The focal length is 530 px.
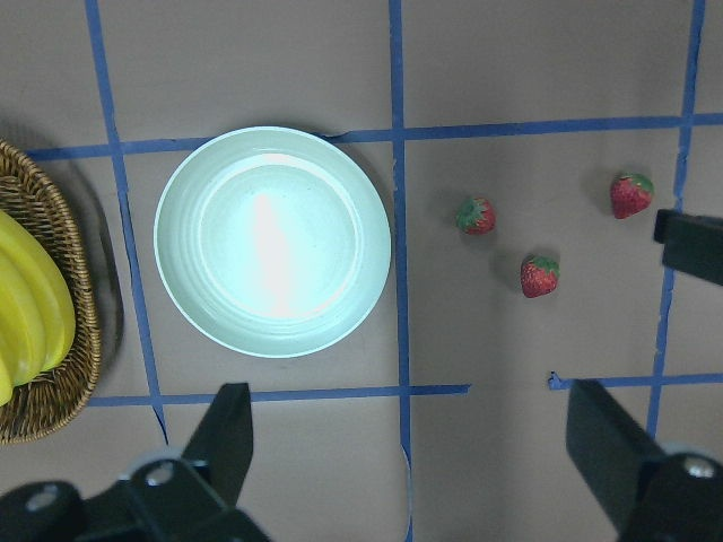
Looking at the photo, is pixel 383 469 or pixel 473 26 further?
pixel 383 469

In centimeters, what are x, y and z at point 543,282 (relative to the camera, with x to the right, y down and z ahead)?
(14.5, 1.2, 44.3)

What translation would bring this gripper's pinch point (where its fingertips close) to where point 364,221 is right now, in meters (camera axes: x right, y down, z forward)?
(-0.016, -0.078, 0.287)

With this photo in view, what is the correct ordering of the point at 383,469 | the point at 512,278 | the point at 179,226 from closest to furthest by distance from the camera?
1. the point at 179,226
2. the point at 512,278
3. the point at 383,469

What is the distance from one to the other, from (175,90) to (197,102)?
0.019 m

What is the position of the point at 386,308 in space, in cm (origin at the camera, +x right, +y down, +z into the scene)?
(1.5, 3.7, 48.2)

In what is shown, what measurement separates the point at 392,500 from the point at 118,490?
48.9 centimetres

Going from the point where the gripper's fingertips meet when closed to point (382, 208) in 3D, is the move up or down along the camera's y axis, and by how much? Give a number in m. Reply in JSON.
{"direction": "up", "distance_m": 0.088}

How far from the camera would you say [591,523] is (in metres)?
0.548

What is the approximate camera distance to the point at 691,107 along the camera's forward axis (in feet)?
1.419

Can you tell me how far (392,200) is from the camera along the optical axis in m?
0.454

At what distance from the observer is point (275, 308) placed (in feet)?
1.553

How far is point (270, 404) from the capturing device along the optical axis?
510 mm

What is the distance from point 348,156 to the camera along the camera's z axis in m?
0.444

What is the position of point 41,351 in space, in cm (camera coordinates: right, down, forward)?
(-26.8, 6.8, 42.9)

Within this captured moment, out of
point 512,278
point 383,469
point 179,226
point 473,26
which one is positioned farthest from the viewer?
point 383,469

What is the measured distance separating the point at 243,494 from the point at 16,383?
237 millimetres

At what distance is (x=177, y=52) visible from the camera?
1.383 feet

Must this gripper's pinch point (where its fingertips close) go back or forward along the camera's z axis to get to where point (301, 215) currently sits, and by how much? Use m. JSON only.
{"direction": "forward", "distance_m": 0.292}

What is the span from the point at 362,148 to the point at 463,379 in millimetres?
235

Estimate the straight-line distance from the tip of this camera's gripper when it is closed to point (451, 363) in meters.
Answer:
0.348

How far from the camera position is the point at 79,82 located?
42.8cm

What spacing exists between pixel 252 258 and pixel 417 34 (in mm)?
229

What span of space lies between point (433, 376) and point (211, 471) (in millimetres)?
406

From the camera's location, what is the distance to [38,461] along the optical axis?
0.530m

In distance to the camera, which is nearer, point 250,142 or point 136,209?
point 250,142

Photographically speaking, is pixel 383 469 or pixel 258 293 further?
pixel 383 469
